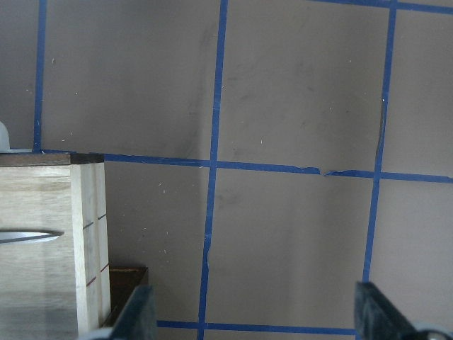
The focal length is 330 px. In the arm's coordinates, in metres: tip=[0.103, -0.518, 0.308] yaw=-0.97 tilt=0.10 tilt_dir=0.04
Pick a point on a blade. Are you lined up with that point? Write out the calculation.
Blade: pixel (15, 237)
Spot straight below the gripper: (227, 206)
Gap right in the picture: about -0.229 m
Gap up in the picture: about -0.010 m
Picture right, in the arm's axes = (cos(yaw), sin(yaw)) = (cos(-0.97), sin(-0.97)) = (0.565, -0.825)
Picture up, in the arm's axes = (-sin(yaw), cos(yaw)) = (0.825, 0.565)
Move = gap right * picture right + gap up * picture up = -0.229 * (0.565, -0.825) + (-0.010) * (0.825, 0.565) = (-0.138, 0.183) m
Target = tip + move = (0.103, -0.518) + (-0.138, 0.183) = (-0.035, -0.335) m
Distance to move = sqrt((-0.138)^2 + 0.183^2) = 0.229 m
Lined up (within 0.02 m)? 0.229 >= 0.02, so no
